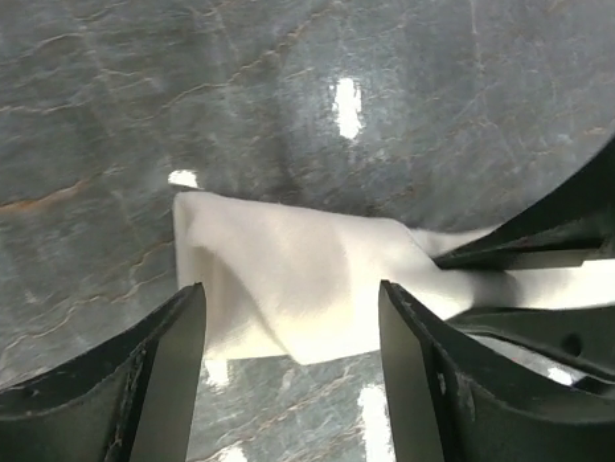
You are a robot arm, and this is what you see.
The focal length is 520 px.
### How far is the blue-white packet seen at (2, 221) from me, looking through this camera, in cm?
Can't see any blue-white packet.

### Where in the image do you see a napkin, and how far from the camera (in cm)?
(278, 277), 17.7cm

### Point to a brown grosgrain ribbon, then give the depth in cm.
Not in view.

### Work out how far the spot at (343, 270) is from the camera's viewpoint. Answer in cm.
About 18.7cm.

